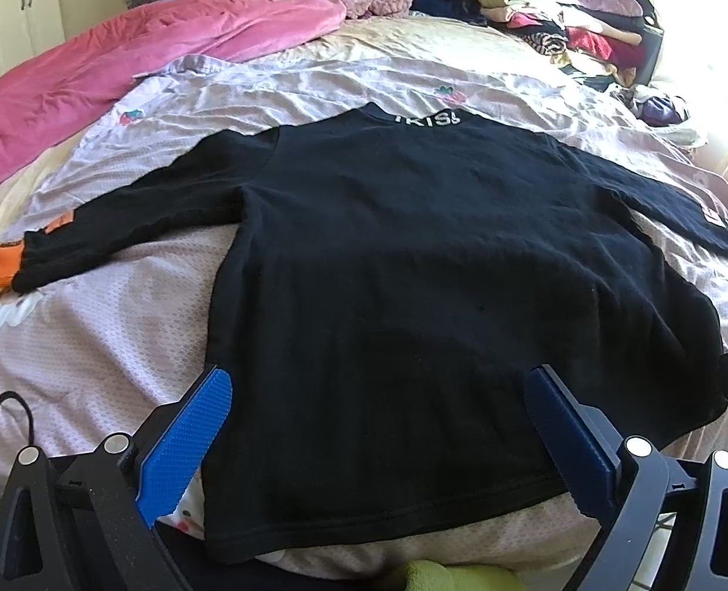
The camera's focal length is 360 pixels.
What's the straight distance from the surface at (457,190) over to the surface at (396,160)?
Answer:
77 millimetres
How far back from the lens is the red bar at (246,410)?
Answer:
not found
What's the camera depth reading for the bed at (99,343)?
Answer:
203 millimetres
